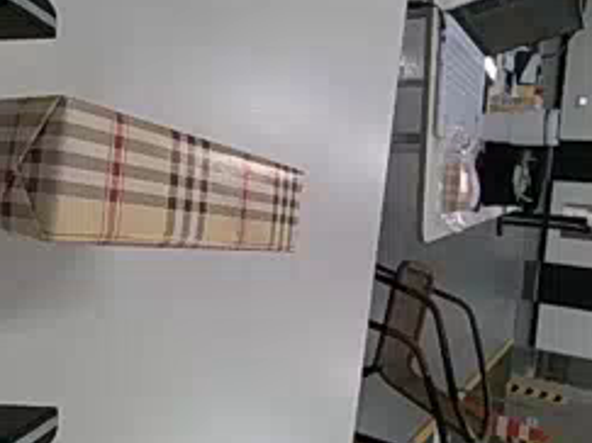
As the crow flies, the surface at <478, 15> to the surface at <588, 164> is 973 cm.
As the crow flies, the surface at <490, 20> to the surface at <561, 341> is 987 cm.
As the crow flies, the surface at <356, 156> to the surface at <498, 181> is 105 cm.
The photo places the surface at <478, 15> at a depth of 106 cm.
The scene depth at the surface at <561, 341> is 950 cm.
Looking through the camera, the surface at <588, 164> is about 942 cm away.
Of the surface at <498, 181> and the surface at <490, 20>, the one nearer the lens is the surface at <490, 20>.
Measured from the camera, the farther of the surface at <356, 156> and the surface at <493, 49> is the surface at <493, 49>.
